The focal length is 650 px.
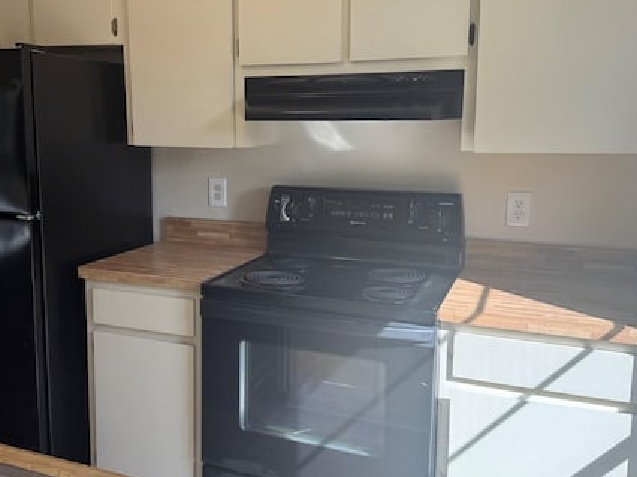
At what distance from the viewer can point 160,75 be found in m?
2.25

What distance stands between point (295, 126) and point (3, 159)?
102 cm

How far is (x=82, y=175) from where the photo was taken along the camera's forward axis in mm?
2214

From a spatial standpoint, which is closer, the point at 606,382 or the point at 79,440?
the point at 606,382

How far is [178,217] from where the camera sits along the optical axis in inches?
105

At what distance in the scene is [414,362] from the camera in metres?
1.76

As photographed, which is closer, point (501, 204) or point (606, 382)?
point (606, 382)

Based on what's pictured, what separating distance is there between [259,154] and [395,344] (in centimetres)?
106

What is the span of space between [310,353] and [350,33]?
0.98 metres

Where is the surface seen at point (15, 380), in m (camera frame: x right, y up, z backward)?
(-1.01, -0.47, -2.12)

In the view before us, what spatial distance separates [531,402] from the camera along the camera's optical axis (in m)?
1.71

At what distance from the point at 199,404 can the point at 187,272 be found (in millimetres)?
421

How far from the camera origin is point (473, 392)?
1.76 metres

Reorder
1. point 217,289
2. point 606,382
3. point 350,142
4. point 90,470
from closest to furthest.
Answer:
point 90,470
point 606,382
point 217,289
point 350,142

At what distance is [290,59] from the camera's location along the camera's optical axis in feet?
6.86

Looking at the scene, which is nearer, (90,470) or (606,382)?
(90,470)

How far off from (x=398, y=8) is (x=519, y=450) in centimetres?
129

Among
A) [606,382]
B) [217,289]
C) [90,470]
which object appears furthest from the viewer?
[217,289]

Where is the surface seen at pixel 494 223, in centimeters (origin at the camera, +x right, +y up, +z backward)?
(59, 5, -226)

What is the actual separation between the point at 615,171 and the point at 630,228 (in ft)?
0.61

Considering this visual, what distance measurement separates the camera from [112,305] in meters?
2.14

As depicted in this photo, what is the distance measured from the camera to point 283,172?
249 cm

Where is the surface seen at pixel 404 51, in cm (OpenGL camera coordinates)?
(26, 56, -197)
